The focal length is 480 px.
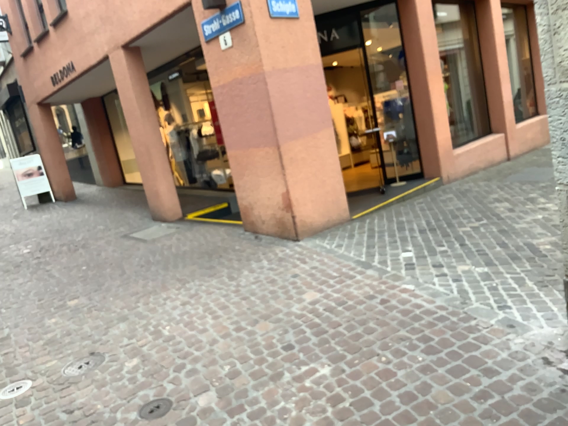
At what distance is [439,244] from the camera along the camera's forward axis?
4.37 metres

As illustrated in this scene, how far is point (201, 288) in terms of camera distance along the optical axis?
4.24 meters

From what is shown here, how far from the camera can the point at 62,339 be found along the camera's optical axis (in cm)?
376

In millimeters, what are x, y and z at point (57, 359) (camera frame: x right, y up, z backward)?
(-1589, -1050, -3422)

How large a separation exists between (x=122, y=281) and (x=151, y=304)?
884 millimetres

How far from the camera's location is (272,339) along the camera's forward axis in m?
3.10

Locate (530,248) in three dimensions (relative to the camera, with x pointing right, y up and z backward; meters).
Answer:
(2.08, -0.29, -3.95)

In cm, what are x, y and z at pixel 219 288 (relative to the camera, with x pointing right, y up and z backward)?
(-52, -66, -417)

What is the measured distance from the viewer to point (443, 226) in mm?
4957

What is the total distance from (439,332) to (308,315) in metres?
0.93

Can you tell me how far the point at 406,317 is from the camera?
9.92 ft

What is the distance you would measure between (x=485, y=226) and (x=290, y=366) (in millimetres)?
2931

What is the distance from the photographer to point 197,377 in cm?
284

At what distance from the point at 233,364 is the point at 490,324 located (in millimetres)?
1535

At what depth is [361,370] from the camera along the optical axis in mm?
2564

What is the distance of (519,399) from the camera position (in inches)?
83.6

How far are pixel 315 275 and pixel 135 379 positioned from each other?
1.72m

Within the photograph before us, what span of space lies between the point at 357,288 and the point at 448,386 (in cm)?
139
